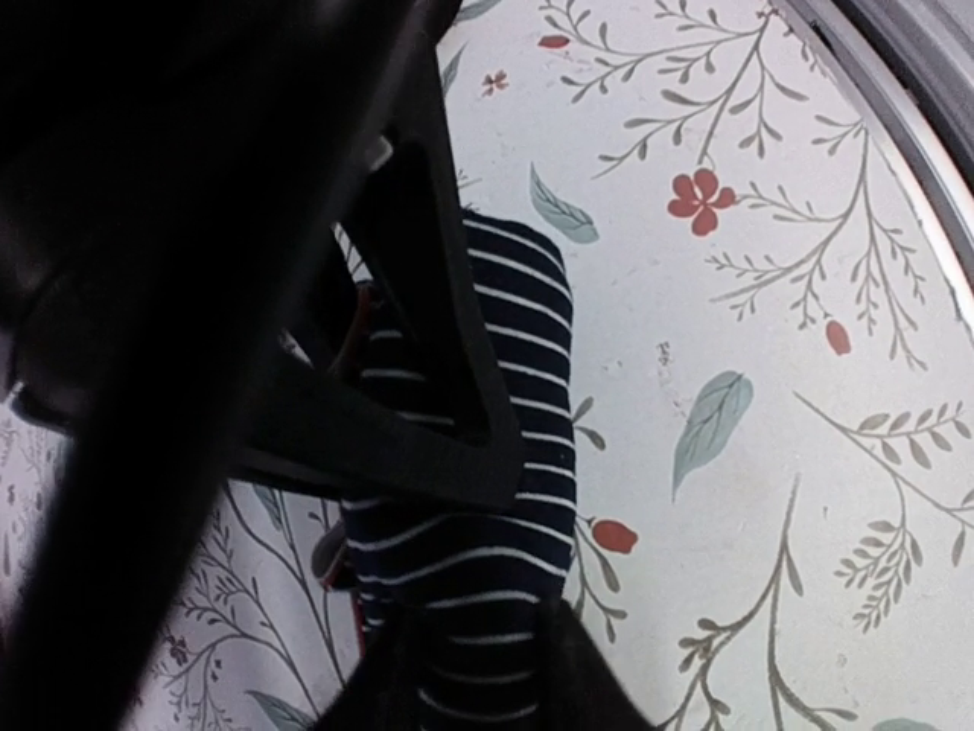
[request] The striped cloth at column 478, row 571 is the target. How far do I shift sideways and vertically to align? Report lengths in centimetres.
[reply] left: 0cm / up: 2cm
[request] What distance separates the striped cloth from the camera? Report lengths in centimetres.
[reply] 8cm
